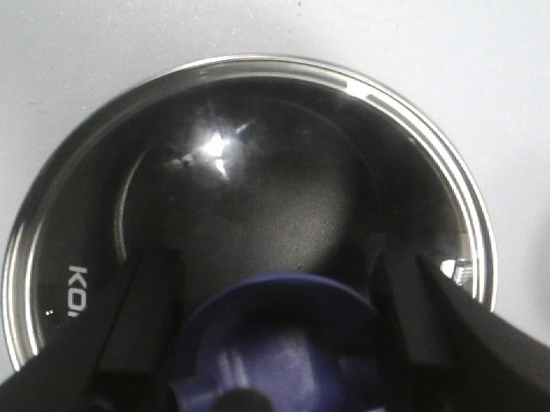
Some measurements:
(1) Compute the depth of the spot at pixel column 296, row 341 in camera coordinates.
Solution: About 0.105 m
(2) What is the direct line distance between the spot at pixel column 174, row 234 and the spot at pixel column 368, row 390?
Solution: About 0.127 m
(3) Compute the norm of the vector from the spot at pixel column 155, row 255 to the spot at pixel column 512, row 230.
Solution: About 0.225 m
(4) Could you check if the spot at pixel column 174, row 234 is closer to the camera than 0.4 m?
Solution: Yes
